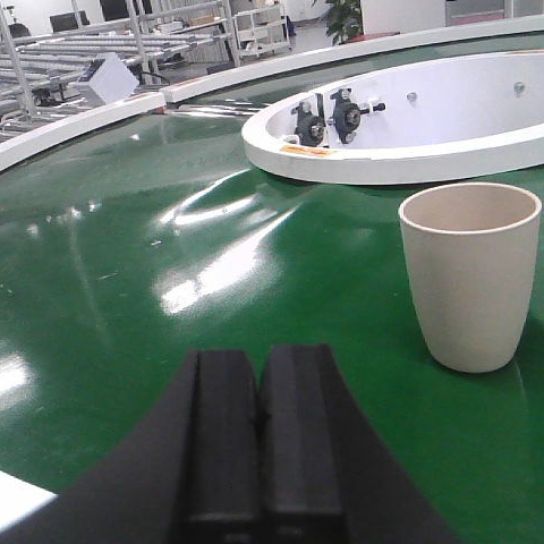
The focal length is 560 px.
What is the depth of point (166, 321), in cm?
46.8
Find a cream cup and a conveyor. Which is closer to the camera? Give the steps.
Cream cup: pixel (469, 278), depth: about 30.7 cm
Conveyor: pixel (134, 261), depth: about 59.2 cm
Compare the depths: 30.7 < 59.2
Closer to the camera: cream cup
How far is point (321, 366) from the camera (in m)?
0.106
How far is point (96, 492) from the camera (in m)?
0.075
